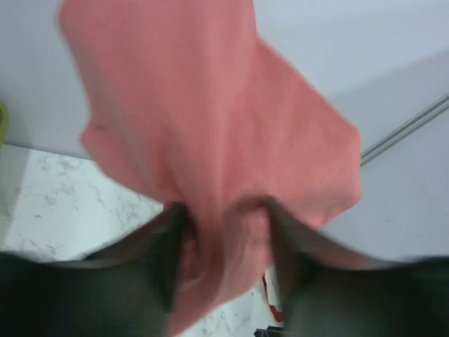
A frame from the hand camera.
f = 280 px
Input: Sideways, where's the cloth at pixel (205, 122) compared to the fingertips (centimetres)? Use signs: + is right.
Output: -0.9
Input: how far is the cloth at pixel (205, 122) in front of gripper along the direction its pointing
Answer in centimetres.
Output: 1.9
